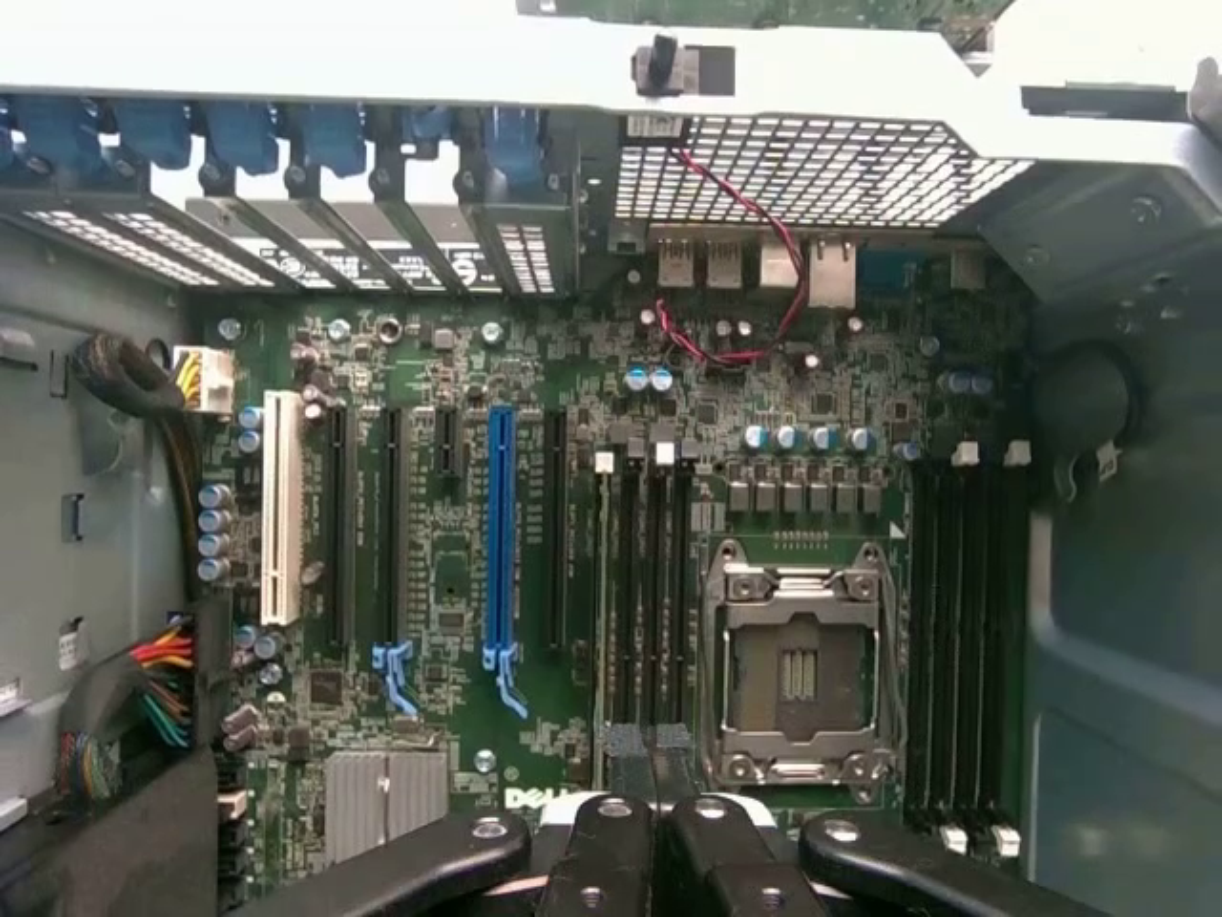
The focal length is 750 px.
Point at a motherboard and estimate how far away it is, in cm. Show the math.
Position in the image: (527, 549)
Edges: (234, 598), (998, 525)
Size in pixels = √((998 - 234)² + (598 - 525)²) = 767 px
Real size ≈ 30.3 cm
Depth = focal length × real size / size in pixels = 750 × 30.3 / 767 = 29.6 cm
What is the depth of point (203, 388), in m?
0.27
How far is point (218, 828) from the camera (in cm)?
28.4
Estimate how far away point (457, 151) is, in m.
0.18
